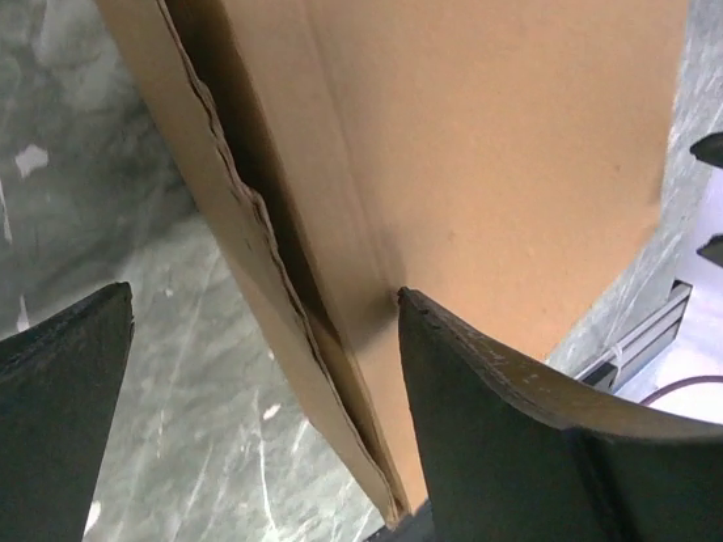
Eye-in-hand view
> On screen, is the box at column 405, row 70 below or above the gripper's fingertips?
Above.
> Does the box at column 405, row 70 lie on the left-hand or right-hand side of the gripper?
Right.
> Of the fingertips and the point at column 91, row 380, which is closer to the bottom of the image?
The point at column 91, row 380.
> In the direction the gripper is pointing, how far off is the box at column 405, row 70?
0.029 m.
